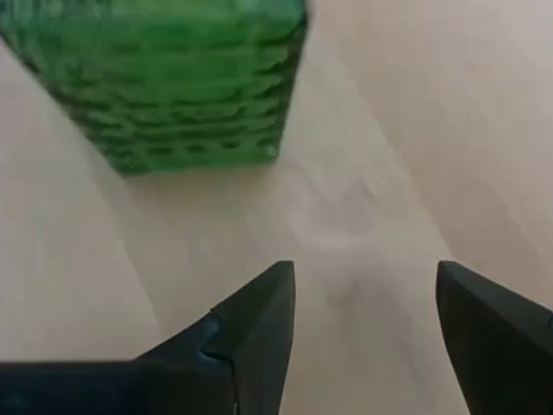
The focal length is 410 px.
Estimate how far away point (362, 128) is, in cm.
14.7
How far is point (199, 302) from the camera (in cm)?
12.1
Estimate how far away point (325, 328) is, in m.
0.126
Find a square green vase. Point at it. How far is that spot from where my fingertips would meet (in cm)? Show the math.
Where the fingertips would meet: pixel (368, 276), depth ~ 10.9 cm
Square green vase: pixel (163, 56), depth ~ 7.5 cm
Ahead = object depth - fingertip depth = 7.5 - 10.9 = -3.4 cm
Right of the fingertips ~ -4.1 cm
Down from the fingertips ~ -4.7 cm
Total distance = sqrt(ahead**2 + right**2 + down**2) = sqrt((-3.4)**2 + (-4.1)**2 + (-4.7)**2) = 7.1 cm
